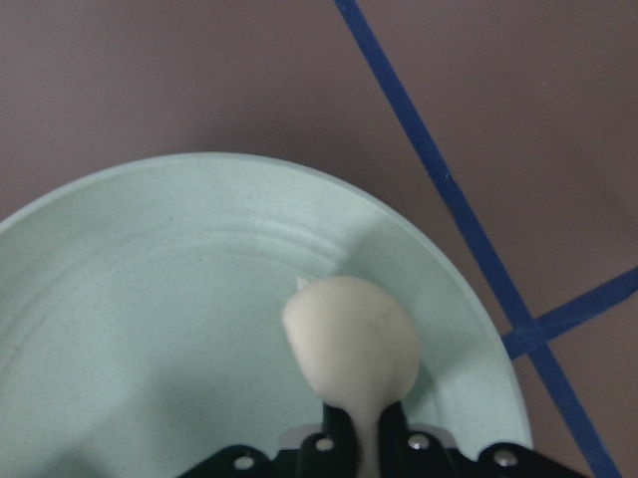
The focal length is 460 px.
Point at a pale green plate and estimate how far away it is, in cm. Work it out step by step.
Pixel: (150, 274)
Edges: (242, 155), (264, 449)
Size in the image = sqrt((264 - 242)^2 + (449 - 155)^2) = 295 px
Physical size: about 10.1 cm
Depth = focal length * physical size / size in the image = 460 * 10.1 / 295 = 15.7 cm
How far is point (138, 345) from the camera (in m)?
0.161
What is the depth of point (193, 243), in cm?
17.1
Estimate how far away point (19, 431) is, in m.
0.148
